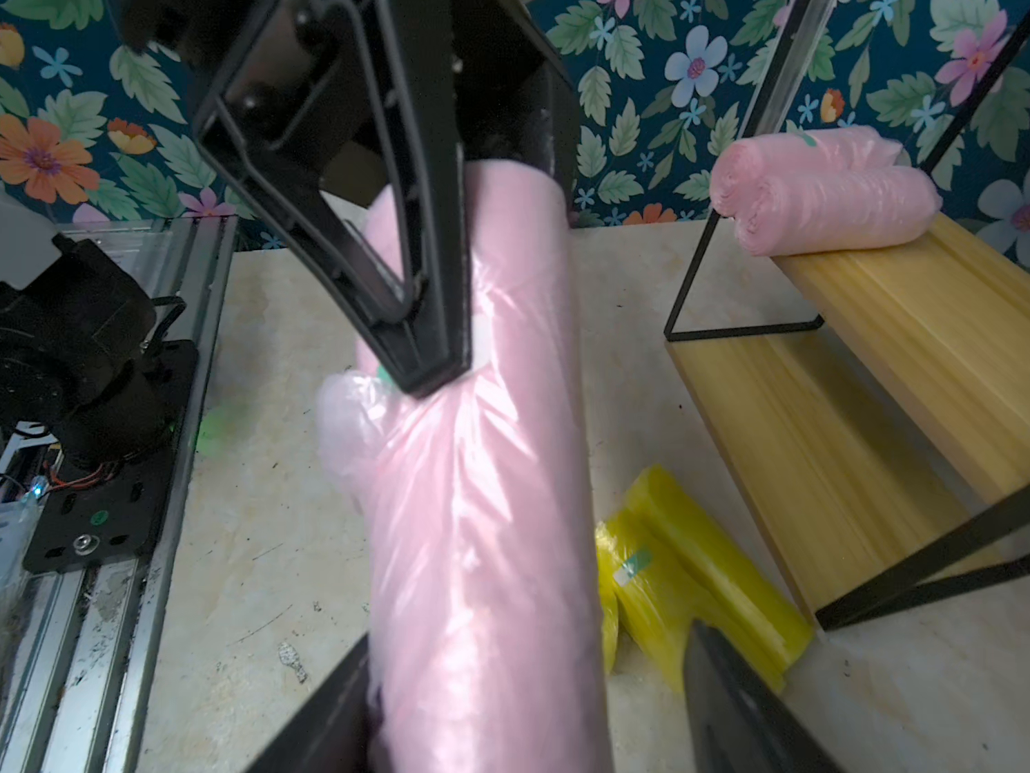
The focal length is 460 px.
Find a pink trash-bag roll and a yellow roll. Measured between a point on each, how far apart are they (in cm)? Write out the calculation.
Pink trash-bag roll: at (463, 470), depth ≈ 7.9 cm
Yellow roll: at (666, 507), depth ≈ 33.8 cm
Offset in the image plane ≈ 13.0 cm
Depth offset = 33.8 - 7.9 = 25.9 cm
Distance = √(offset in the image plane² + depth offset²) = √(13.0² + 25.9²) = 29.0 cm
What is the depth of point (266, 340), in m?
0.469
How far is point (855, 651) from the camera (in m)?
0.338
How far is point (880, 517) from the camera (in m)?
0.401
